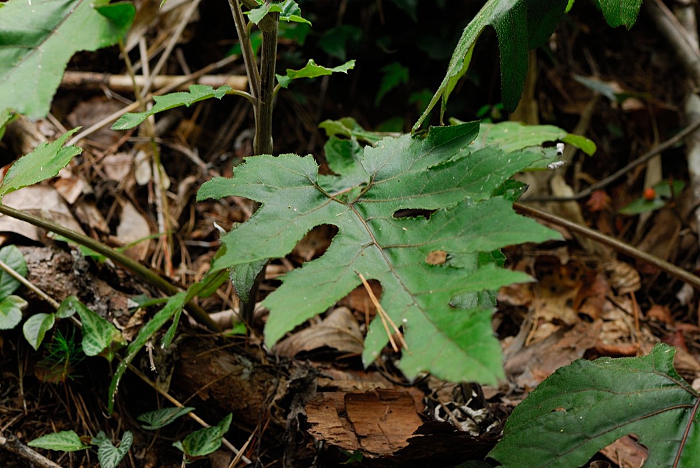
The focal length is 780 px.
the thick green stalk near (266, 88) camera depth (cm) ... 50.8
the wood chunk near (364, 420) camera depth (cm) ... 53.4
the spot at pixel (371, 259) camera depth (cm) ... 42.8
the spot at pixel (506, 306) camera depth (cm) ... 75.5
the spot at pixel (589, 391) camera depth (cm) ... 45.8
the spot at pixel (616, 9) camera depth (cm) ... 45.4
